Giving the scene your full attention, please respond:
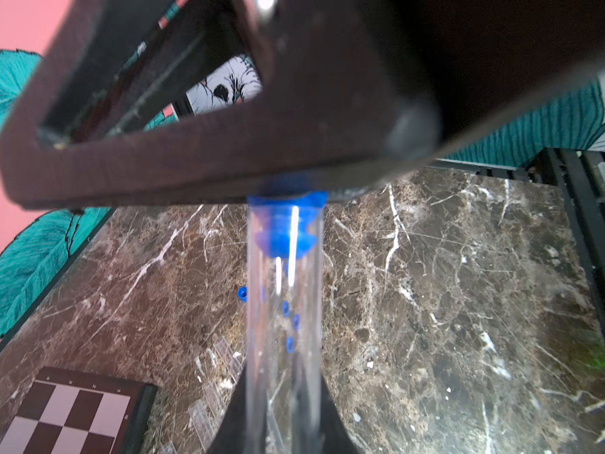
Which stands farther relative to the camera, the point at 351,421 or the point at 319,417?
the point at 351,421

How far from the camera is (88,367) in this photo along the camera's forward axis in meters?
0.31

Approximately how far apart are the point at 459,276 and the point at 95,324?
504 mm

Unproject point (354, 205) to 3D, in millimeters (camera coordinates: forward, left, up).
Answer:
(432, -84, 34)

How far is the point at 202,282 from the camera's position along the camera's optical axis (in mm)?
366

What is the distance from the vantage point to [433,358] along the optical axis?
1.013 ft

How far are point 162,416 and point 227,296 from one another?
14.3 cm

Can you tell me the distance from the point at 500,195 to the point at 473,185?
37 millimetres

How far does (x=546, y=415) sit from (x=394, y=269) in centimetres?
18.5

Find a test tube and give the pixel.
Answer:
(284, 333)

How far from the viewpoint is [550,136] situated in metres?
0.46

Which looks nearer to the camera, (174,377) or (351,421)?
(351,421)

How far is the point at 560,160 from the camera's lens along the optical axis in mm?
464

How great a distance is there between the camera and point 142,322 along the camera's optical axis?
0.34 m

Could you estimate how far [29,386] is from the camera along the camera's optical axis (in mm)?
294

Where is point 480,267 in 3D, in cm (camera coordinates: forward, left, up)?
(36.6, -23.3, -5.0)

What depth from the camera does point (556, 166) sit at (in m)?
0.46

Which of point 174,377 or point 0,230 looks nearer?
point 174,377
